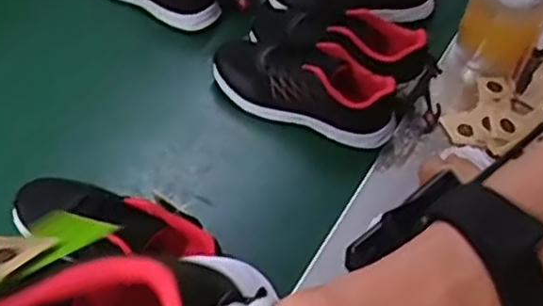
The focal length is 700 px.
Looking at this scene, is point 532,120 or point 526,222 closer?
point 526,222

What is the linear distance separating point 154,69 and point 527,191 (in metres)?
0.837

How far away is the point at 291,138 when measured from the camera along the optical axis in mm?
983

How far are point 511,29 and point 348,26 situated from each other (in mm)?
225

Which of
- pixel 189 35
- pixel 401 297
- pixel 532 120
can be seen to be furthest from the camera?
pixel 189 35

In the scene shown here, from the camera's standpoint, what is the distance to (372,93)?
927 mm

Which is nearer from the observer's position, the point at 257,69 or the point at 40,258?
the point at 40,258

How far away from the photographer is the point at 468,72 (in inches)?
40.08

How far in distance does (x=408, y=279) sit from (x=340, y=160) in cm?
70.6

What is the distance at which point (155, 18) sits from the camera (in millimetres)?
1064

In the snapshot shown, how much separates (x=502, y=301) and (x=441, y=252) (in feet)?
0.102

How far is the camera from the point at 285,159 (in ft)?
3.320

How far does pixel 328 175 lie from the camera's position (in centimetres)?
100.8

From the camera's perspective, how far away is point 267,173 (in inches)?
40.92

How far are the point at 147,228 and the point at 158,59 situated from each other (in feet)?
1.216

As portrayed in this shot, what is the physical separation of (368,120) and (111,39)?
0.433 metres

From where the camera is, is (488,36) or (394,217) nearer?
(394,217)

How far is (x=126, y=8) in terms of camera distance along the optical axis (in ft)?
3.540

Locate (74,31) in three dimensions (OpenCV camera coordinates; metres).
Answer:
(-0.309, -0.190, 1.091)

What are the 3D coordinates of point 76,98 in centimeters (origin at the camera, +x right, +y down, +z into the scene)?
(-30.5, -8.6, 109.1)

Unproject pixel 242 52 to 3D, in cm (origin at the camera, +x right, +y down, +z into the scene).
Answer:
(-4.0, -14.1, 97.8)

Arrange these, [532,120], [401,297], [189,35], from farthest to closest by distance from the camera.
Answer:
1. [189,35]
2. [532,120]
3. [401,297]

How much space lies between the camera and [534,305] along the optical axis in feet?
0.915
